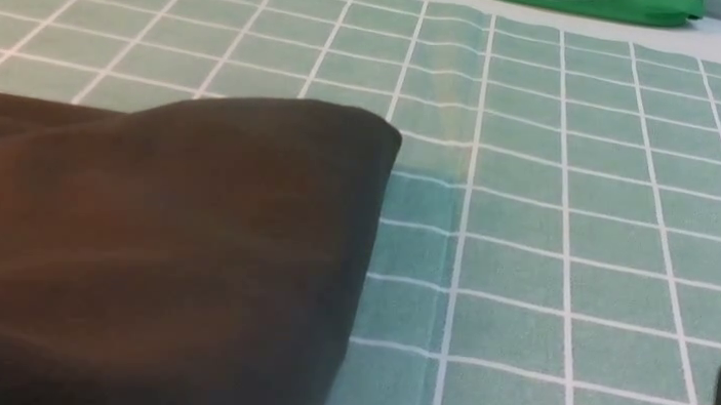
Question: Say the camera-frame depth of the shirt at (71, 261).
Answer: About 33.5 centimeters.

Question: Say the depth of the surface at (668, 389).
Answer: About 34.5 centimeters.

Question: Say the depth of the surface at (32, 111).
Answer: About 45.3 centimeters.

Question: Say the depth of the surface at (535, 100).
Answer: About 53.2 centimeters.

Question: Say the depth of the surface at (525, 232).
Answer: About 42.1 centimeters.

